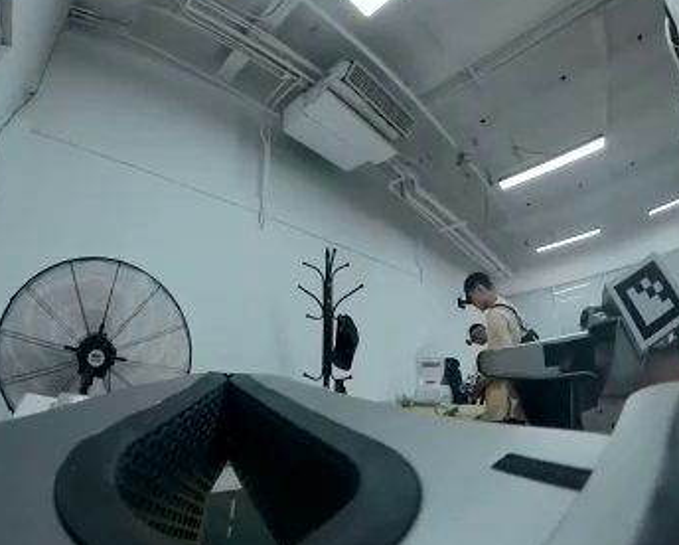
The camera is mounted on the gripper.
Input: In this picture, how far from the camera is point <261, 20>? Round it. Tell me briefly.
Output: The camera is 1.6 metres from point <261, 20>.
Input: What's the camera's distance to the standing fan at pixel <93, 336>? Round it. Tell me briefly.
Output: About 0.9 metres.
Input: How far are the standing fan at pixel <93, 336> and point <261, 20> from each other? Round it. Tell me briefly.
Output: Approximately 2.2 metres.
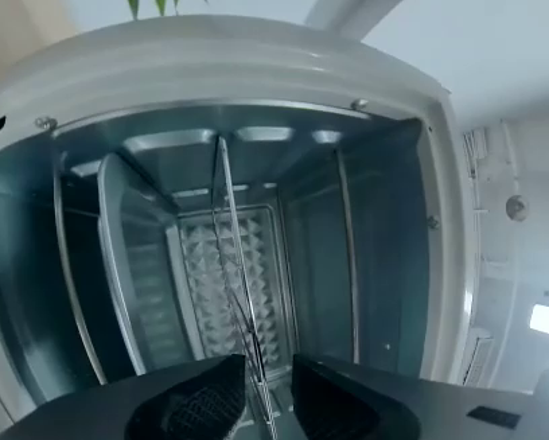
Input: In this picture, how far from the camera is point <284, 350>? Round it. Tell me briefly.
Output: The camera is 0.3 metres from point <284, 350>.
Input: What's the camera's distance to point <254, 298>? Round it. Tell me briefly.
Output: About 0.3 metres.
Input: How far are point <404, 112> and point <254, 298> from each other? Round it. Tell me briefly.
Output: Approximately 0.3 metres.
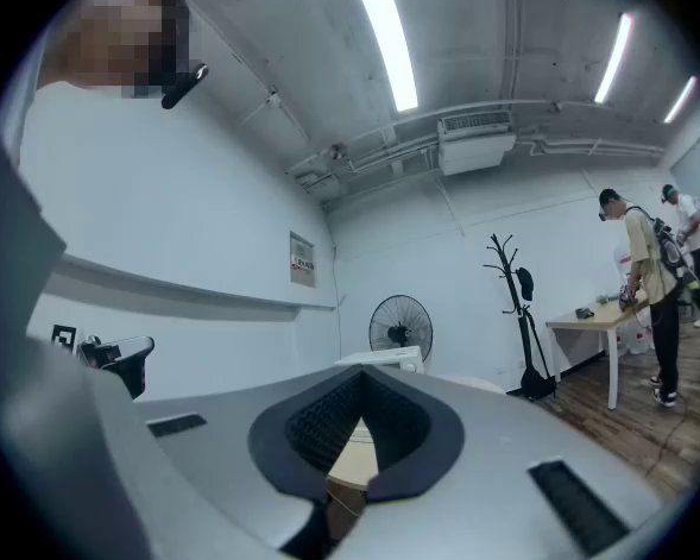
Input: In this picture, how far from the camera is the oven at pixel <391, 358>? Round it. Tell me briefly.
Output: The camera is 0.8 metres from the oven at pixel <391, 358>.
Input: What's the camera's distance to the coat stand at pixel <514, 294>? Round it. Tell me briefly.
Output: About 1.2 metres.
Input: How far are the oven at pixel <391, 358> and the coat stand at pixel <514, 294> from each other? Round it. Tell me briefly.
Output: Approximately 1.4 metres.
